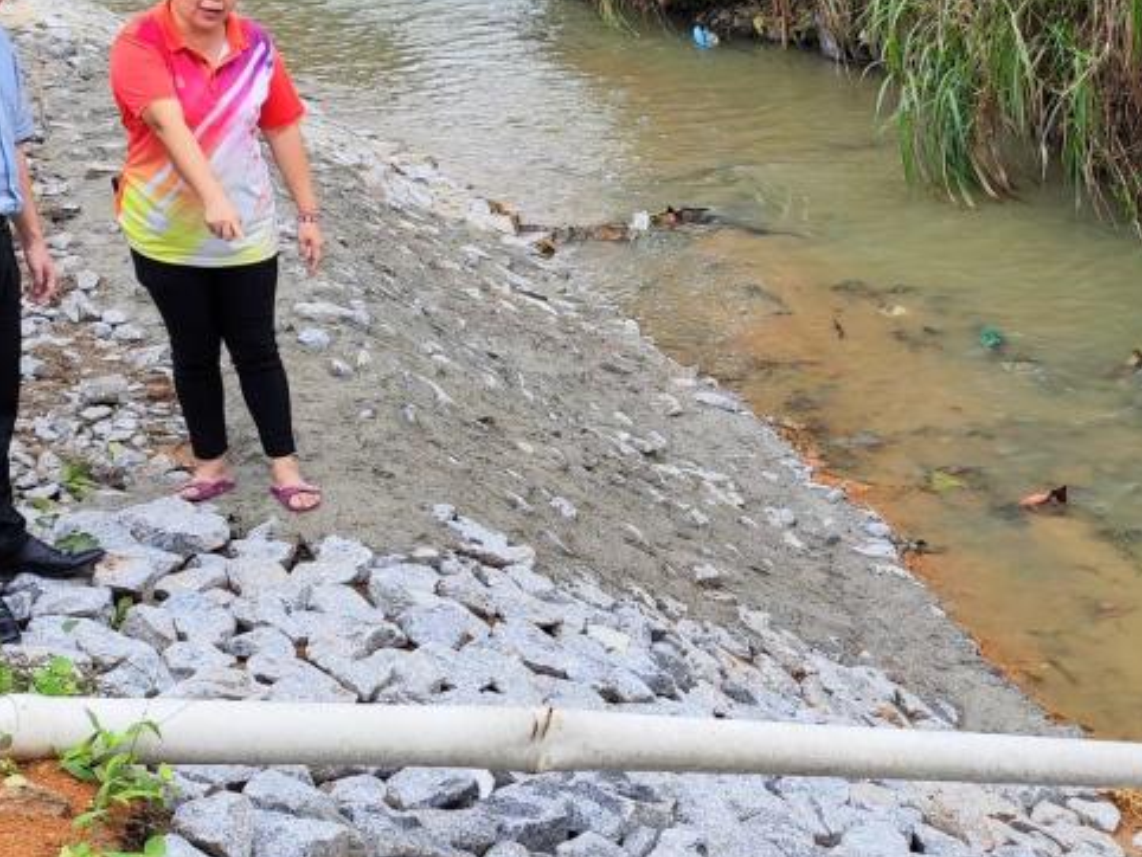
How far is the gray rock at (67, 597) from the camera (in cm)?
394.3
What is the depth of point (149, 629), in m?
3.850
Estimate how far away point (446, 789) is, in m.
3.322
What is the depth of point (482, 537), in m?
4.598
